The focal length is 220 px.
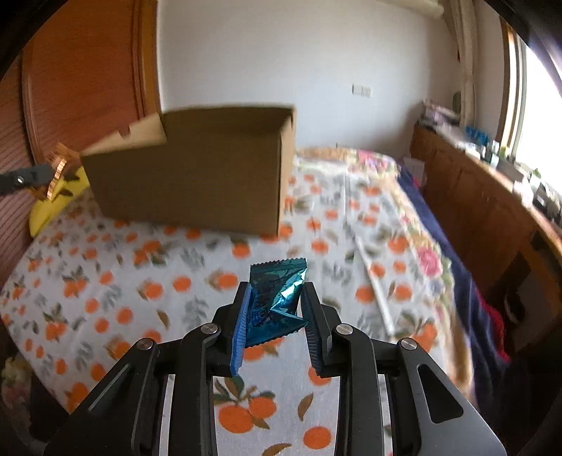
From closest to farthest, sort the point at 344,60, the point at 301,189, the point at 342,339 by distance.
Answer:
the point at 342,339 → the point at 301,189 → the point at 344,60

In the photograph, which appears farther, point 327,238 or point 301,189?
point 301,189

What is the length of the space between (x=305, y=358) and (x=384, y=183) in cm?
100.3

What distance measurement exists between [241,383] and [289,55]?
2.060 meters

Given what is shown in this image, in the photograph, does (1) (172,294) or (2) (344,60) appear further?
(2) (344,60)

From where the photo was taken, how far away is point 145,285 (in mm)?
201

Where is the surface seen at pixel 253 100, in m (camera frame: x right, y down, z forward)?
(-0.198, -1.201, 1.710)

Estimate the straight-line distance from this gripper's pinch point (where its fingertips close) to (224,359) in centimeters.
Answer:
7.0

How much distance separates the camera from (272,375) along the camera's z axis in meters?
0.143

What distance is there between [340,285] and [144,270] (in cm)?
22.0

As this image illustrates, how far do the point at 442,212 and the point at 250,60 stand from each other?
2.010 metres

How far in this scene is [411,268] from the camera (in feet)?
0.736

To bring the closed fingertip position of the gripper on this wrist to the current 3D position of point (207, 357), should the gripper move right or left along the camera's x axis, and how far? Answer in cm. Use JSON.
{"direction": "left", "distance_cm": 2.4}

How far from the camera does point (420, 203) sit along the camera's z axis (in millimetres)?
833

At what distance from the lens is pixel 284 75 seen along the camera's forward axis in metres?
1.526

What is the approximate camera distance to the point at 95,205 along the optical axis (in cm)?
31.7

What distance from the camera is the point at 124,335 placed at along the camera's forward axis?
0.502ft

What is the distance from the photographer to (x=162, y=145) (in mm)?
190

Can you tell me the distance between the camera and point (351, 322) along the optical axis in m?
0.179

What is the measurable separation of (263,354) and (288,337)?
2.6cm

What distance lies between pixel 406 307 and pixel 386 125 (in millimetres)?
2058

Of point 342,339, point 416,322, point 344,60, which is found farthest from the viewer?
point 344,60

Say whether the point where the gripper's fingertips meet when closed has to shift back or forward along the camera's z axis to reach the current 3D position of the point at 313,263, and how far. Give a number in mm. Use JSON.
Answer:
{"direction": "forward", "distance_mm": 104}

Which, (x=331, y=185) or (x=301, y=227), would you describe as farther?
(x=331, y=185)

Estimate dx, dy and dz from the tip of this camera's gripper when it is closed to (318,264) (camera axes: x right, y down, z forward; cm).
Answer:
(4.6, -0.1, 10.3)

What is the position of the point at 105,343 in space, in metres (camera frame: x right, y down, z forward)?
(-0.166, 0.109, 0.142)

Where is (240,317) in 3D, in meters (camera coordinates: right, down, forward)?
(-0.014, 0.034, 0.081)
